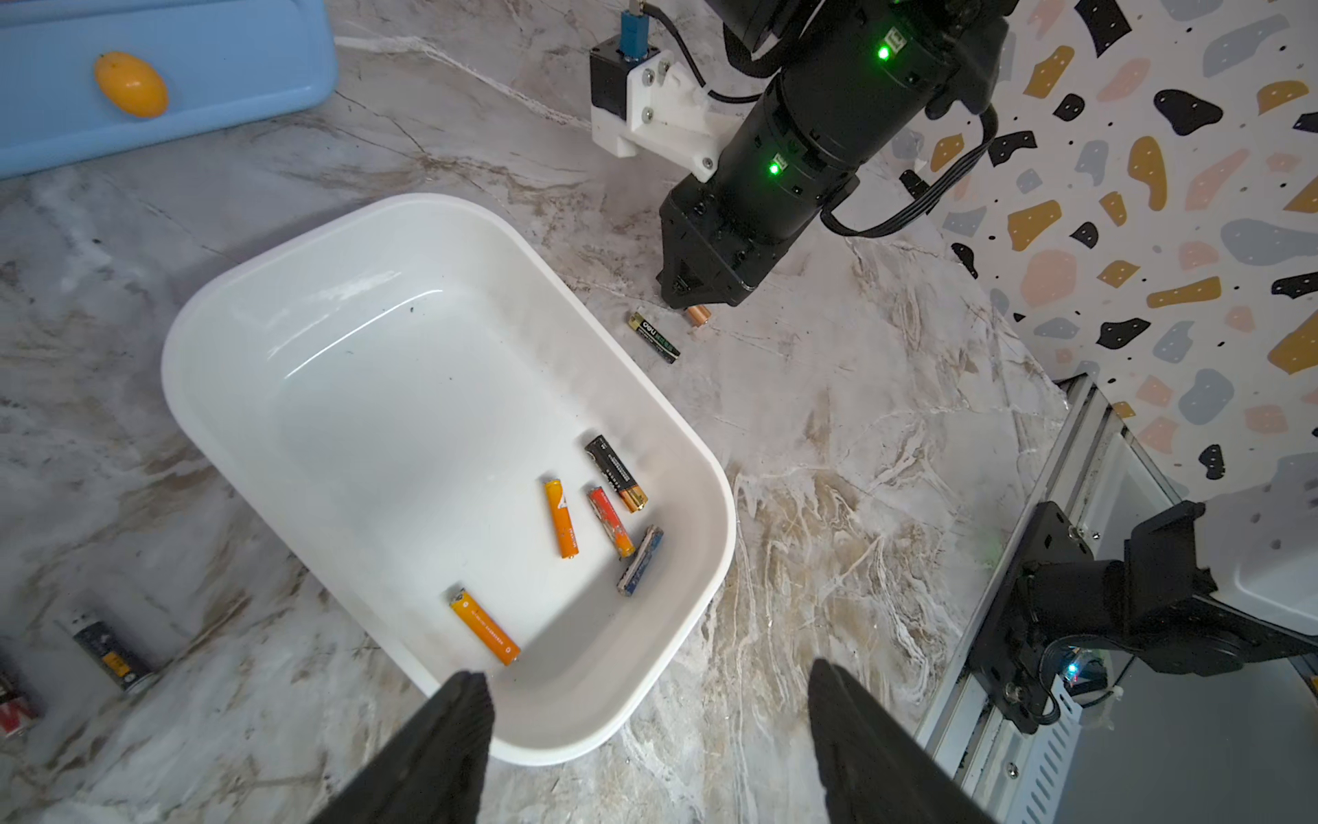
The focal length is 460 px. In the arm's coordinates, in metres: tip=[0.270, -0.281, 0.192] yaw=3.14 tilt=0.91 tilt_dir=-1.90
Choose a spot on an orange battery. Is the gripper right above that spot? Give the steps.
Orange battery: at (464, 605)
Going straight down, the gripper lands at: (527, 651)
Error right in the picture ≈ -0.035 m
Error up in the picture ≈ 0.021 m
Picture right, in the arm's axes = (cos(yaw), sin(yaw)) = (cos(3.14), sin(3.14)) = (-1.000, 0.002)
Picture up, in the arm's axes = (-sin(yaw), cos(yaw)) = (-0.002, -1.000)
Move = error right × picture right + error up × picture up = -0.035 × (-1.000, 0.002) + 0.021 × (-0.002, -1.000) = (0.035, -0.021) m
Goal = tip + move = (0.270, -0.281) + (0.035, -0.021) = (0.305, -0.302) m
Length of the move = √(0.035² + (-0.021)²) = 0.041 m
Lined up (within 0.02 m)? 0.041 ≥ 0.02, so no
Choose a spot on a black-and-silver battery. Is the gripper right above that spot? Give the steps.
Black-and-silver battery: at (125, 667)
Going straight down, the gripper lands at: (527, 651)
Error right in the picture ≈ -0.162 m
Error up in the picture ≈ -0.002 m
Picture right, in the arm's axes = (cos(yaw), sin(yaw)) = (cos(3.14), sin(3.14)) = (-1.000, 0.002)
Picture up, in the arm's axes = (-sin(yaw), cos(yaw)) = (-0.002, -1.000)
Move = error right × picture right + error up × picture up = -0.162 × (-1.000, 0.002) + (-0.002) × (-0.002, -1.000) = (0.162, 0.002) m
Goal = tip + move = (0.270, -0.281) + (0.162, 0.002) = (0.432, -0.279) m
Length of the move = √(0.162² + 0.002²) = 0.162 m
Lined up (within 0.02 m)? 0.162 ≥ 0.02, so no
